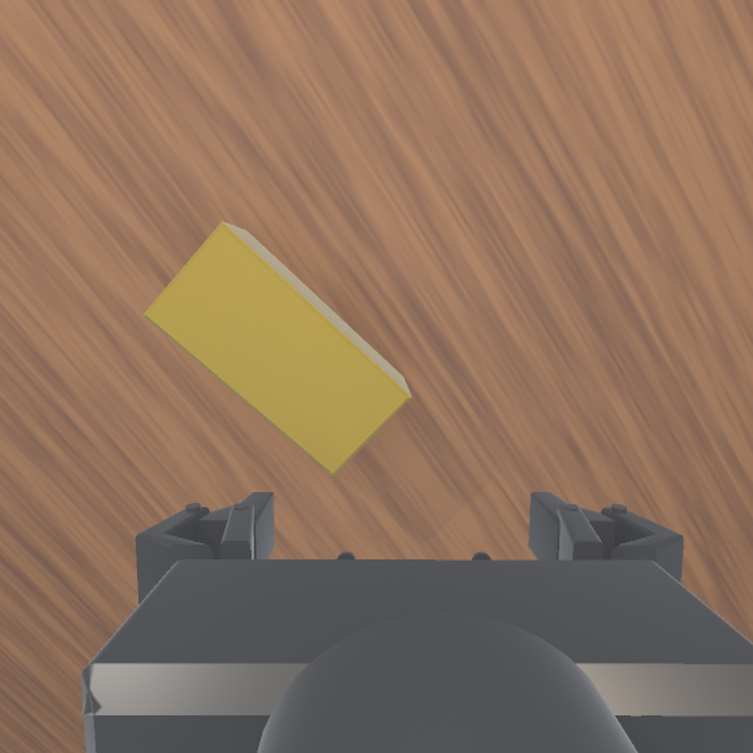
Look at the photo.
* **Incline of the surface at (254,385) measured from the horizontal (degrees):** 0
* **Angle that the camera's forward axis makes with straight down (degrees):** 13
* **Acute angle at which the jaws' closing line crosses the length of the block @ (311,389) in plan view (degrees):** 43
